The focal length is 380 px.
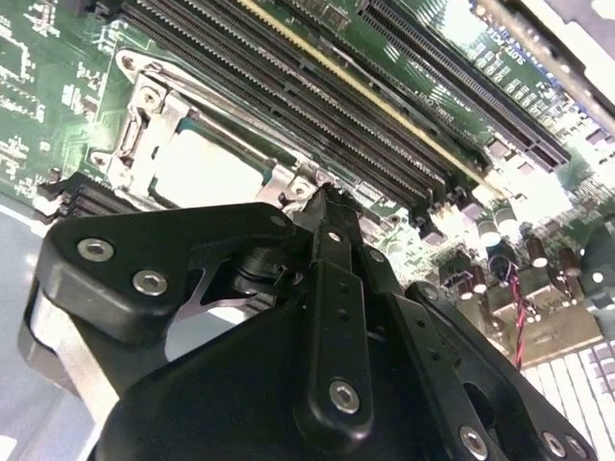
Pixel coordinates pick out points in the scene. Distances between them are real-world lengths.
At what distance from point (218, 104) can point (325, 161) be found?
4.8cm

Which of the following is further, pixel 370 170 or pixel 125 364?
pixel 370 170

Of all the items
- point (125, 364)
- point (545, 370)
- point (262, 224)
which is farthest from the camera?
point (545, 370)

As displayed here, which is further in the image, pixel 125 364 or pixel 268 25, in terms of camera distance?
pixel 268 25

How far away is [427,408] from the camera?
0.224 ft

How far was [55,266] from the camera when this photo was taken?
6.6cm

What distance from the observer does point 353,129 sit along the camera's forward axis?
14.3 cm

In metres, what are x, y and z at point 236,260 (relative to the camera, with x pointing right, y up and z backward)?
(-0.019, -0.009, -0.108)

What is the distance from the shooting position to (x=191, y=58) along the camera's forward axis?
13.6 centimetres

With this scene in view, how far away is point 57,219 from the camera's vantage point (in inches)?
7.56

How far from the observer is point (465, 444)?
0.062 meters

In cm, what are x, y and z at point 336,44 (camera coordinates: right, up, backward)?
(1.0, 6.1, -12.6)

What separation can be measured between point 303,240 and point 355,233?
0.024 meters

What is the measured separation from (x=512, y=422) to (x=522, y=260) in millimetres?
113

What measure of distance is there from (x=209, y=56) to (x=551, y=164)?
12.6 cm

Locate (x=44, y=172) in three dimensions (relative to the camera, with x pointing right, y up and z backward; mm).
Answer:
(-131, 28, -189)

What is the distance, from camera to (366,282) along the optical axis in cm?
10.9

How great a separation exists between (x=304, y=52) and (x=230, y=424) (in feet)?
0.374

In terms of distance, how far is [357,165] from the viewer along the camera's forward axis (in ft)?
0.506

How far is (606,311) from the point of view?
15.4cm

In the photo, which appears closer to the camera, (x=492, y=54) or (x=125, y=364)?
(x=125, y=364)

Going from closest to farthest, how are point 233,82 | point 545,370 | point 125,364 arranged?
point 125,364 → point 233,82 → point 545,370

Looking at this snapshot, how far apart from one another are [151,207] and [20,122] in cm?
6.8
